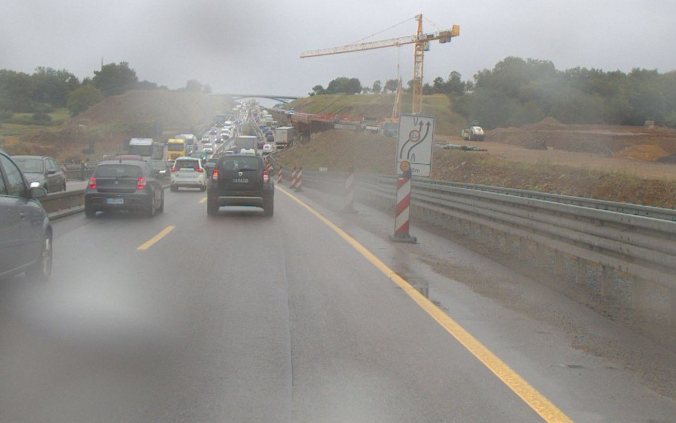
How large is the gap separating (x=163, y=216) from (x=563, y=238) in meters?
12.9

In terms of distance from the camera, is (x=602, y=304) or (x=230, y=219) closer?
(x=602, y=304)

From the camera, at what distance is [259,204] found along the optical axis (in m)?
24.2

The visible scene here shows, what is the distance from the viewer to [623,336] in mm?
8732

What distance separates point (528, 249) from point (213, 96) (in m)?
9.82

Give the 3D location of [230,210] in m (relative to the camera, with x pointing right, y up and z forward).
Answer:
(-2.80, 0.02, 24.06)

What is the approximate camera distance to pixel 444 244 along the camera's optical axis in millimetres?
18128

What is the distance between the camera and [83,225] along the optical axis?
20.0 metres

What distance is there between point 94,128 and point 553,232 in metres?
12.4

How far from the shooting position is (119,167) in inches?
873

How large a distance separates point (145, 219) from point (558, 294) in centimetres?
1343

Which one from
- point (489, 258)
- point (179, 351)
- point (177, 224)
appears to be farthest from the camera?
point (177, 224)

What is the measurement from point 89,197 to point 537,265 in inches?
462

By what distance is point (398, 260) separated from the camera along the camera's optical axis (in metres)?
18.2

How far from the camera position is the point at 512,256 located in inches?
630

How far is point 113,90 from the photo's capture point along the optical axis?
22.0 meters

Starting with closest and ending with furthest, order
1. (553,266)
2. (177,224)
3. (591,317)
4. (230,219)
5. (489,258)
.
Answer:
(591,317), (553,266), (489,258), (177,224), (230,219)

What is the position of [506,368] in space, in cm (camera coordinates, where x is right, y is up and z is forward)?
(123, -110, 700)

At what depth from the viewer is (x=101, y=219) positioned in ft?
72.3

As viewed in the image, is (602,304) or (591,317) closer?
(591,317)

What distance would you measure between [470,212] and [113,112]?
29.0ft

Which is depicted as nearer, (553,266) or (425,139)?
(553,266)

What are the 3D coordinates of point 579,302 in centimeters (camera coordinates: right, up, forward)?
(273, -97, 1080)
